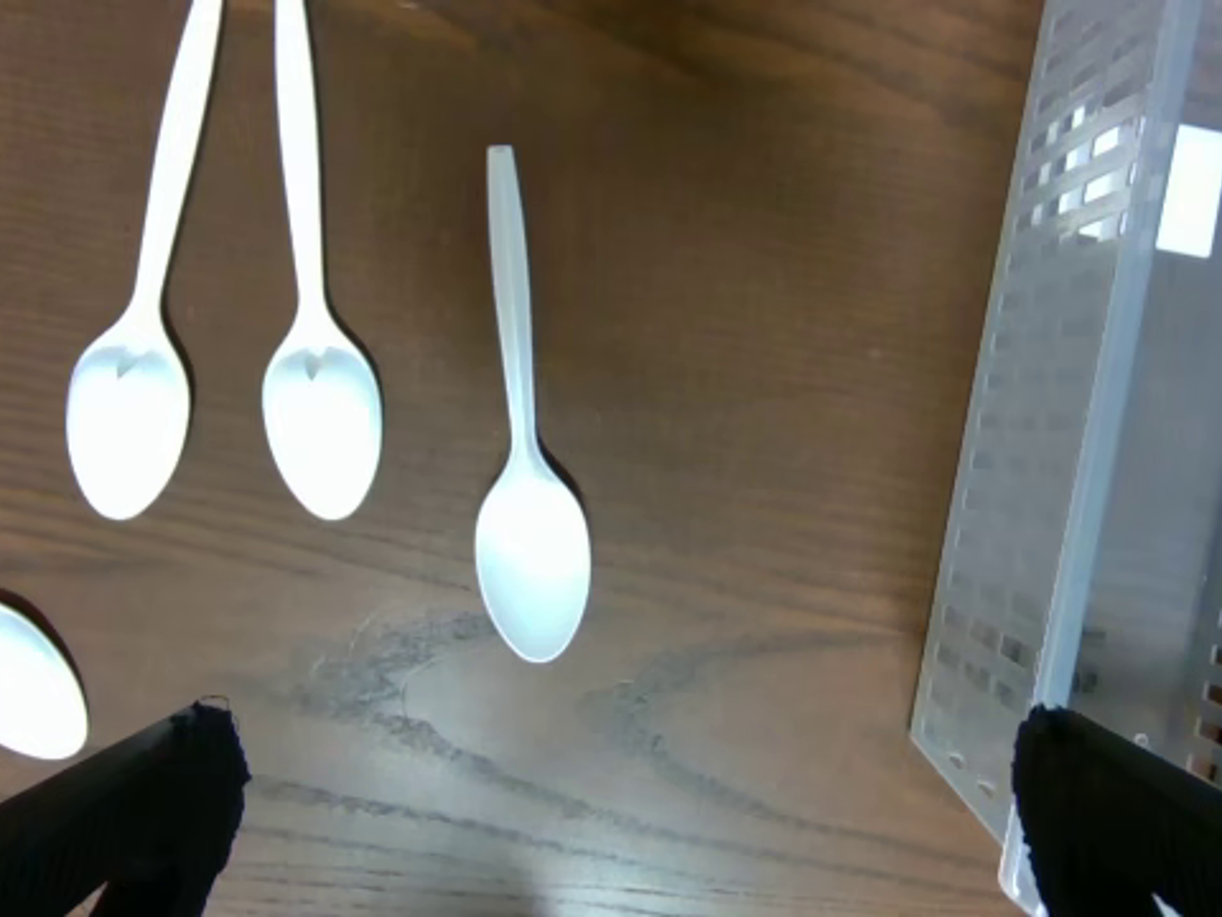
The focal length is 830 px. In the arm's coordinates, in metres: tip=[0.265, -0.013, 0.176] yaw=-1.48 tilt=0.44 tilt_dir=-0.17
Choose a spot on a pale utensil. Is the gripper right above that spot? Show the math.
Pale utensil: at (530, 546)
Going straight down, the gripper lands at: (554, 542)
Offset right in the picture ≈ -0.008 m
Offset up in the picture ≈ -0.001 m
Picture right, in the arm's axes = (cos(yaw), sin(yaw)) = (cos(-1.48), sin(-1.48)) = (0.091, -0.996)
Picture up, in the arm's axes = (-sin(yaw), cos(yaw)) = (0.996, 0.091)
Move = offset right * picture right + offset up * picture up = -0.008 * (0.091, -0.996) + (-0.001) * (0.996, 0.091) = (-0.002, 0.008) m
Goal = tip + move = (0.265, -0.013) + (-0.002, 0.008) = (0.263, -0.005) m
Distance to move = sqrt((-0.002)^2 + 0.008^2) = 0.008 m
Lined up (within 0.02 m)? 0.008 < 0.02, so yes
